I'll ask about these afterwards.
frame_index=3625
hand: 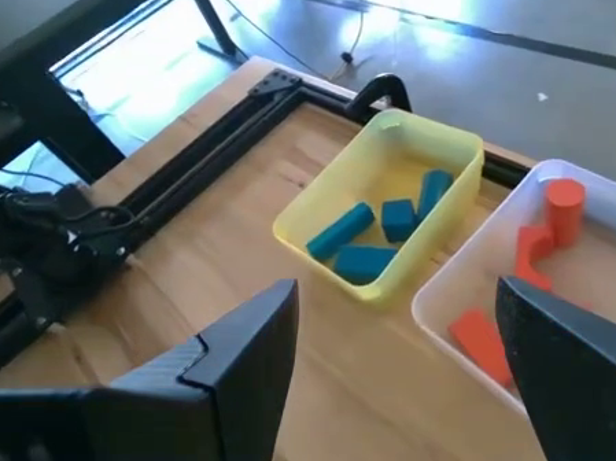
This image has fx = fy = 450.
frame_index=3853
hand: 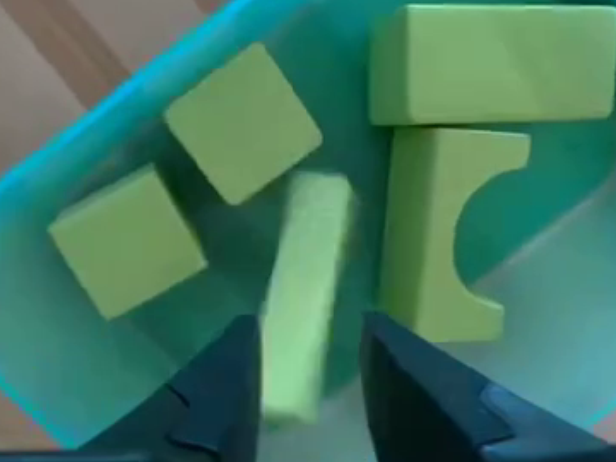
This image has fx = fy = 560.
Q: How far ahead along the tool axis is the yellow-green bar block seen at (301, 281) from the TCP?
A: 2.8 centimeters
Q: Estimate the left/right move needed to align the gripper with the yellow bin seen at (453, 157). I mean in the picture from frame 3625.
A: 8.3 centimeters right
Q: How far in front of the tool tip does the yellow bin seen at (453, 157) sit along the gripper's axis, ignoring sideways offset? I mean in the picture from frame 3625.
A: 34.8 centimeters
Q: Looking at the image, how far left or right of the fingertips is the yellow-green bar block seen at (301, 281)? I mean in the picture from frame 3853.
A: 0.1 centimeters left
